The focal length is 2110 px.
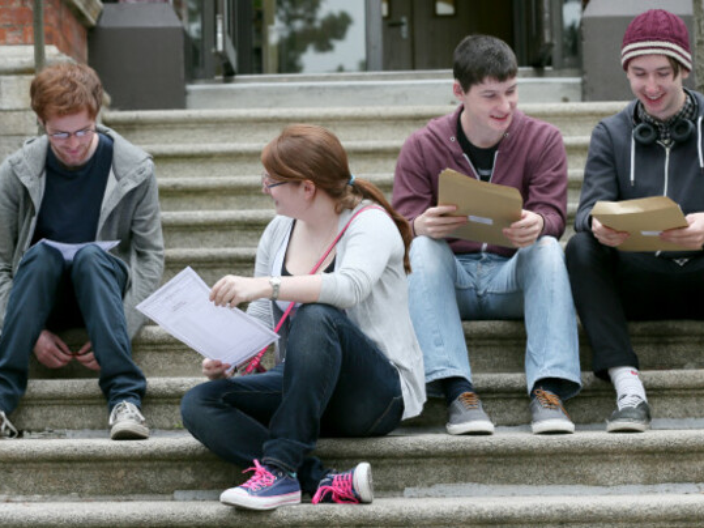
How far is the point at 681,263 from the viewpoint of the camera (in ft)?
20.0

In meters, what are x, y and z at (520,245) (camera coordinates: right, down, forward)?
(0.47, -0.05, 5.88)

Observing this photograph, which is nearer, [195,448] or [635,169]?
[195,448]

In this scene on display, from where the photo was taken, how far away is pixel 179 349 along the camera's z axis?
6.59m

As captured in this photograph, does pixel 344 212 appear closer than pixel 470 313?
Yes

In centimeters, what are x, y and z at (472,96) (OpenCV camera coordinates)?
(36, -50, 625)

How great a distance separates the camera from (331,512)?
478 cm

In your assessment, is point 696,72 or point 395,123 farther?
point 395,123

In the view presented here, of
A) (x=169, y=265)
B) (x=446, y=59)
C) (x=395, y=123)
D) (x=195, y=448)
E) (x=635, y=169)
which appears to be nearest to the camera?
(x=195, y=448)

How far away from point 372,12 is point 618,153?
8738 mm

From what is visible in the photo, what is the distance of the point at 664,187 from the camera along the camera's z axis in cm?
631

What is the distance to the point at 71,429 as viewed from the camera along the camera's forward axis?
236 inches

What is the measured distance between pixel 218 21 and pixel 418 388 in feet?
23.5

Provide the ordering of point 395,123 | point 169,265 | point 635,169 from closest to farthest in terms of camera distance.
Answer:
1. point 635,169
2. point 169,265
3. point 395,123

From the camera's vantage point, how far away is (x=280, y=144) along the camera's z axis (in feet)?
17.1

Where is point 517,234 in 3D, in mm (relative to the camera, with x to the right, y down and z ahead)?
(457, -81, 5821)

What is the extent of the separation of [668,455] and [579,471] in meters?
0.23

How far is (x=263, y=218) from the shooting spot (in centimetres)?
815

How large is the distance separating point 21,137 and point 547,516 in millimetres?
5028

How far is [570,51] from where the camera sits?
12514mm

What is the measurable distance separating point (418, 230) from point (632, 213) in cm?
79

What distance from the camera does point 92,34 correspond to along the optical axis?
11.5 meters

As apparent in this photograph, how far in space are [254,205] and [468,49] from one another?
2.88m
